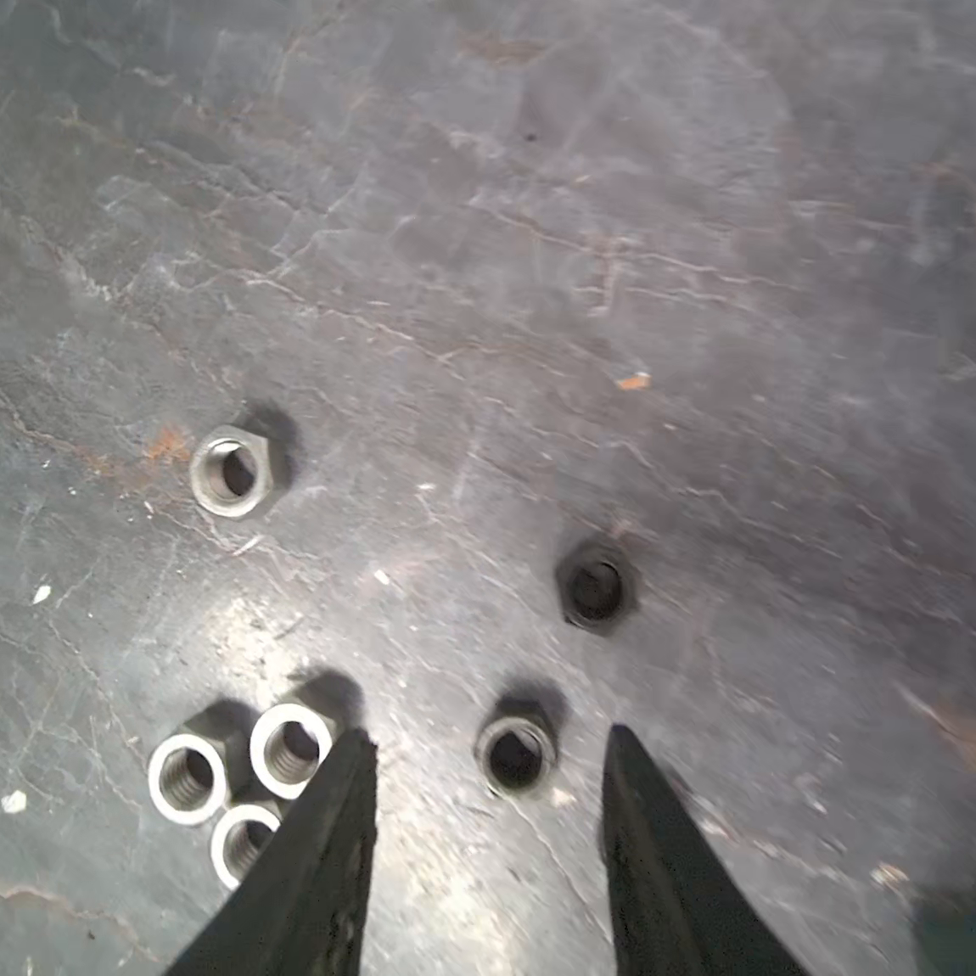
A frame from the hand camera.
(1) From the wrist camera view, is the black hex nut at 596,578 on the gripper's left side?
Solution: nope
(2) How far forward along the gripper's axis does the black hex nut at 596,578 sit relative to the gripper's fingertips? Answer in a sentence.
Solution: Along where the gripper points, the separation between its tips and the black hex nut at 596,578 is 6.4 cm.
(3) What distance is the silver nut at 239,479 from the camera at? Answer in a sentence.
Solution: The picture puts the silver nut at 239,479 at a depth of 17.2 cm.
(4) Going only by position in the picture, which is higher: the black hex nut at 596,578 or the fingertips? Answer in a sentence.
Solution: The black hex nut at 596,578 is higher in the picture.
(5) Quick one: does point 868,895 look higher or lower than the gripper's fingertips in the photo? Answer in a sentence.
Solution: In the photo, point 868,895 appears lower than the gripper's fingertips.
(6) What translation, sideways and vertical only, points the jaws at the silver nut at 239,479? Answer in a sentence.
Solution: The alignment correction needed for the silver nut at 239,479 in the tool frame is 7.7 cm left and 0.4 cm up.
